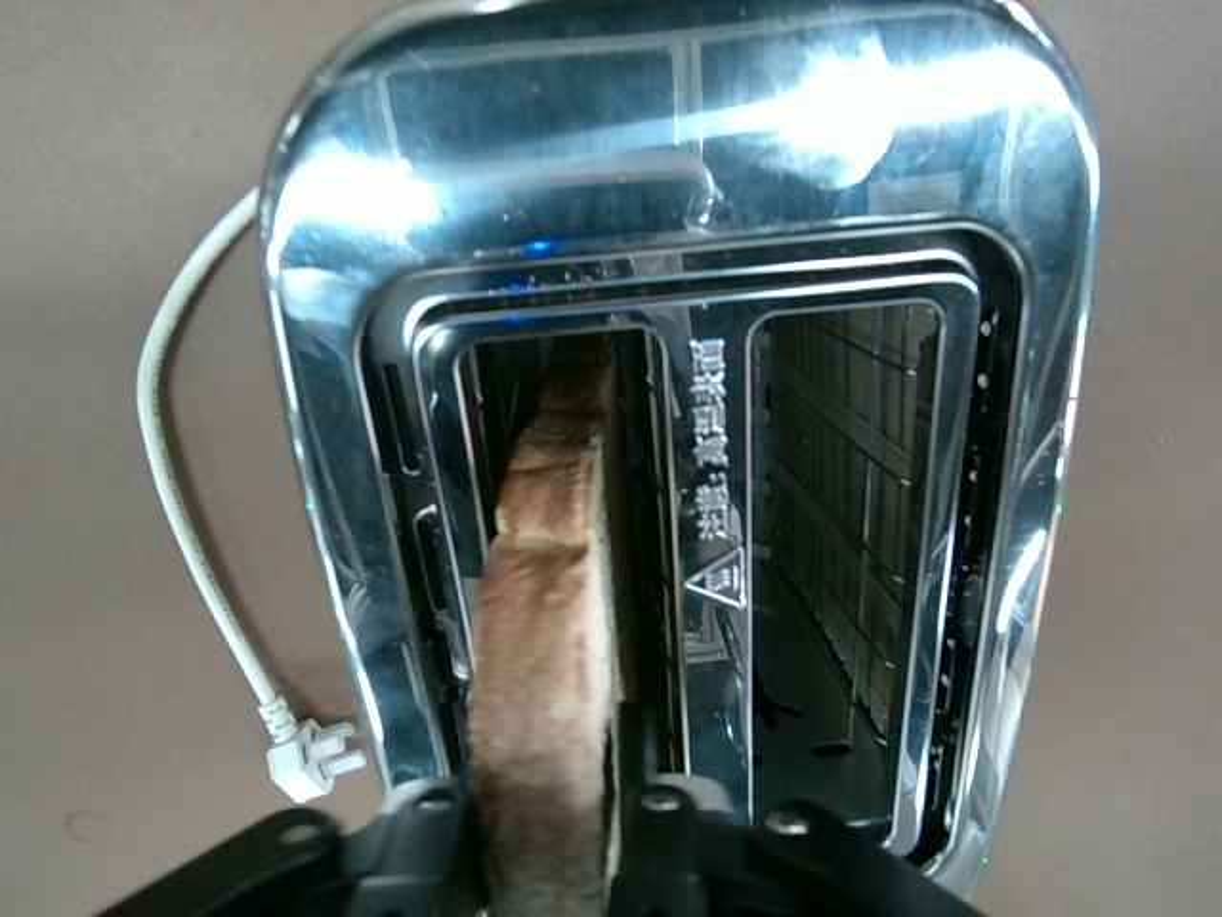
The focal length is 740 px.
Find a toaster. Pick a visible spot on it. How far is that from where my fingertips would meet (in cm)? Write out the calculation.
Where the fingertips would meet: at (570, 746), depth ≈ 16.4 cm
Toaster: at (816, 209), depth ≈ 12.0 cm
Forward = object depth − fingertip depth = 12.0 − 16.4 = -4.4 cm
Right of the fingertips ≈ 4.3 cm
Down from the fingertips ≈ -10.4 cm
Total distance = √(forward² + right² + down²) = √((-4.4)² + 4.3² + (-10.4)²) = 12.1 cm
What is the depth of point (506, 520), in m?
0.13
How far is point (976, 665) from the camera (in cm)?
16.5
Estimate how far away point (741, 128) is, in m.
0.12
